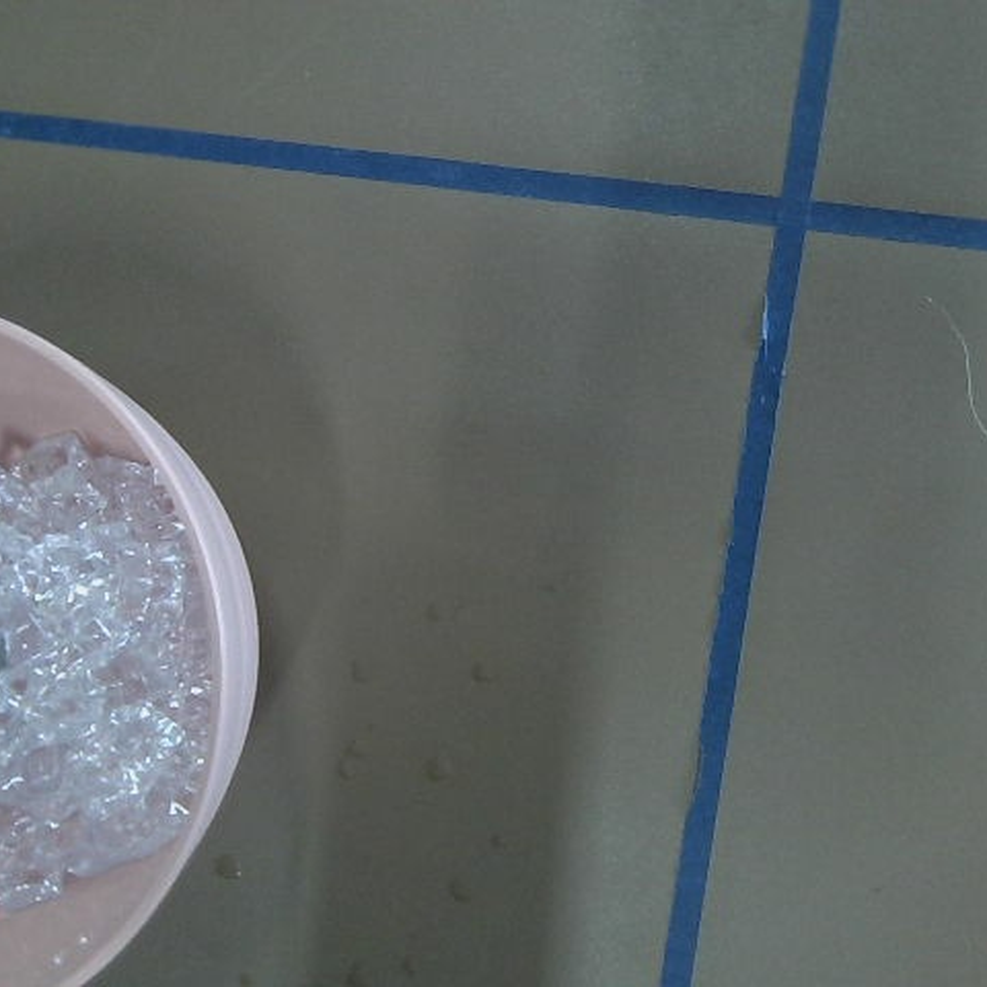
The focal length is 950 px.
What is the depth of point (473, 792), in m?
0.33
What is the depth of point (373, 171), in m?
0.34
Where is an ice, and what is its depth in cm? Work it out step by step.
Pixel: (46, 646)
Opposite edges: (45, 441), (45, 901)
Size in pixels = 901 - 441 = 460 px
Physical size ~ 14.9 cm
Distance = focal length * physical size / size in pixels = 950 * 14.9 / 460 = 30.8 cm
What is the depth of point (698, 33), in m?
0.33
